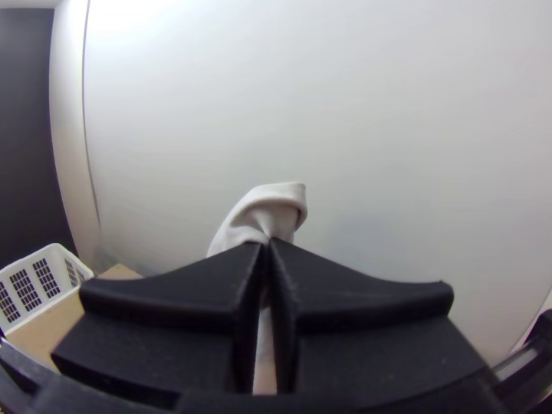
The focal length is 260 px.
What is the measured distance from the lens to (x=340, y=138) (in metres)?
0.56

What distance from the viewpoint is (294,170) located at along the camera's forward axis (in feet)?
2.06

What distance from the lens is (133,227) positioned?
3.226 ft

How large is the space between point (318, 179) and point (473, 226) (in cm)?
40.7

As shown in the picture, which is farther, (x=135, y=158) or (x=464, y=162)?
(x=135, y=158)

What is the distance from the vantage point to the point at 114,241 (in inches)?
43.54

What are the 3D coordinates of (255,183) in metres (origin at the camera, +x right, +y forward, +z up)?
(-0.053, 0.682, 0.060)

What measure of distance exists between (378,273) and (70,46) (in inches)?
64.70

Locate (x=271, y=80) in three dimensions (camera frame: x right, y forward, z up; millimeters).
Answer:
(-9, 565, 293)

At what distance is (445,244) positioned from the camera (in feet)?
1.78

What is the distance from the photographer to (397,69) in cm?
45.2

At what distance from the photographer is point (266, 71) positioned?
56.1 cm

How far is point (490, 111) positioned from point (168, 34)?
88.4cm

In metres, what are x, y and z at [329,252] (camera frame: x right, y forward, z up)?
(0.138, 0.671, -0.120)

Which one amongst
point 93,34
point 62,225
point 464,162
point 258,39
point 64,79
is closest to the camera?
point 464,162

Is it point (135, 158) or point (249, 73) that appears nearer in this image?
point (249, 73)

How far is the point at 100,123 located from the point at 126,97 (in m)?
0.23

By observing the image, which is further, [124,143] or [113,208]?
[113,208]

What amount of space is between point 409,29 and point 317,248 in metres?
0.57

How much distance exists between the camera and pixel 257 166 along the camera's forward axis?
0.66 meters

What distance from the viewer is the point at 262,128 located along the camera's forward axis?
0.62 metres

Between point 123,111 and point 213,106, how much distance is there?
42.0cm

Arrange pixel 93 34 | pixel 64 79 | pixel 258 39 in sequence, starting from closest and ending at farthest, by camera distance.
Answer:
1. pixel 258 39
2. pixel 93 34
3. pixel 64 79
